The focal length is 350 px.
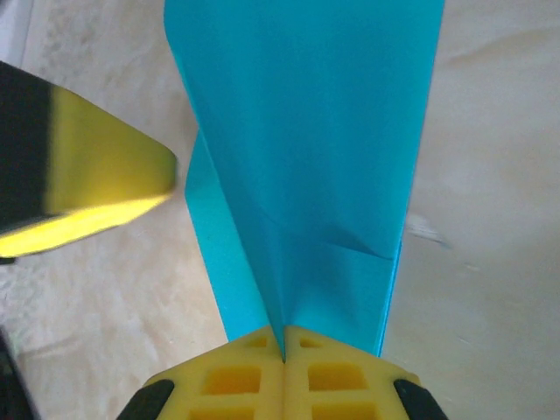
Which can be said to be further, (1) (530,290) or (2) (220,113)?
(2) (220,113)

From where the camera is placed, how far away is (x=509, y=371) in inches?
2.90

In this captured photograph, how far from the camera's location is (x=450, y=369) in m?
0.081

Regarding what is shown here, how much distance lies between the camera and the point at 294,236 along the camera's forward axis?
114mm

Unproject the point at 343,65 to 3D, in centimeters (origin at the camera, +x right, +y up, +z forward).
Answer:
(2.0, 4.7, 10.9)

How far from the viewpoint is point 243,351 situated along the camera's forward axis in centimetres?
7.5

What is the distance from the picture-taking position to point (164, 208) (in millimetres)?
178

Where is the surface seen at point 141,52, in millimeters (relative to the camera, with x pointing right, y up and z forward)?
(-90, 105, 222)

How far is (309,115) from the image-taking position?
11.7 cm

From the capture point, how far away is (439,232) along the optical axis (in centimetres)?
8.7

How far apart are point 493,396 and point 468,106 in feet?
0.224

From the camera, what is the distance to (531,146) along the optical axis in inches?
3.00

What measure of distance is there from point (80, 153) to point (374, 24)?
9.4 cm

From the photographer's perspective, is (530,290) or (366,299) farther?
(366,299)

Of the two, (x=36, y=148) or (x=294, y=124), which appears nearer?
(x=36, y=148)

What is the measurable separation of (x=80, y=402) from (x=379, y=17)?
26.7 centimetres

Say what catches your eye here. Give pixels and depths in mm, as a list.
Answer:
- thin teal-blue folded paper sheet (306,131): 117 mm
